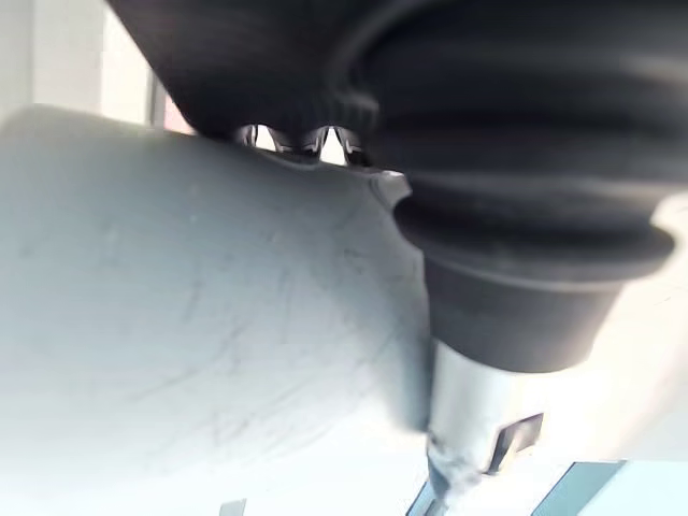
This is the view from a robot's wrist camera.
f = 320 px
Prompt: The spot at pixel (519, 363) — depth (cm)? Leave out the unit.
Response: 6.6

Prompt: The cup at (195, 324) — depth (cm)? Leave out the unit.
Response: 6.4

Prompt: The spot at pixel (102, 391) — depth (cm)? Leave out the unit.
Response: 5.8

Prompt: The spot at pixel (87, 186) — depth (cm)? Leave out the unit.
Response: 6.4

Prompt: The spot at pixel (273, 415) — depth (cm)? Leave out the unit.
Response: 6.8

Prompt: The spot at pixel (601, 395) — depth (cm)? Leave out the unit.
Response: 15.8

